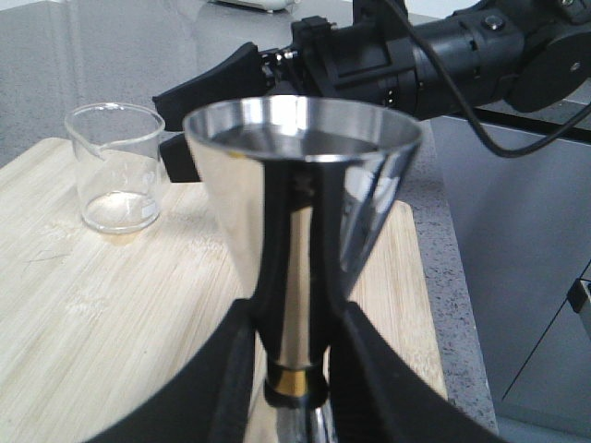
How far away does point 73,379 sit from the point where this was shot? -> 18.4cm
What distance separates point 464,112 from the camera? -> 26.3cm
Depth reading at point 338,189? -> 7.6cm
